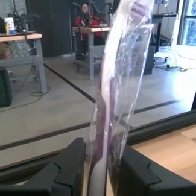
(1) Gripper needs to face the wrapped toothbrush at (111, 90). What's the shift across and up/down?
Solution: Right by 0 centimetres / up by 3 centimetres
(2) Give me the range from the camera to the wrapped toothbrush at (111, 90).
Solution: 8 centimetres
